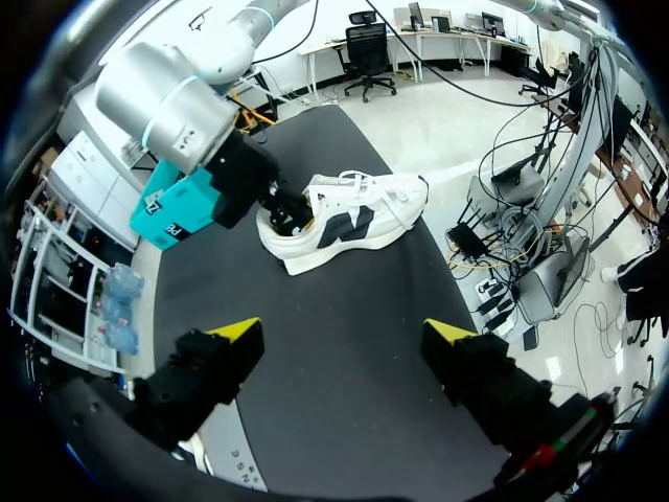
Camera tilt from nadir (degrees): 32 degrees
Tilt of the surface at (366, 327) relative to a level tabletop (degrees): 0 degrees
